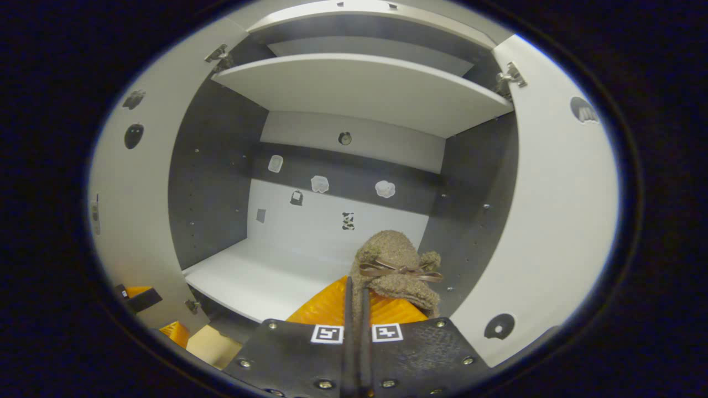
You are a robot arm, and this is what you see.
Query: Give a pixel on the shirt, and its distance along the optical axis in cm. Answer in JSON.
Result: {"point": null, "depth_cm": null}
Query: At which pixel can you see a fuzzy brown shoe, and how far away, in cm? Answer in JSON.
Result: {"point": [395, 265], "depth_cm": 13.4}
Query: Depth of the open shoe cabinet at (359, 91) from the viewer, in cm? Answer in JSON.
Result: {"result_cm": 26.6}
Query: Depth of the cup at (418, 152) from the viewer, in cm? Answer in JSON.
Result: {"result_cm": null}
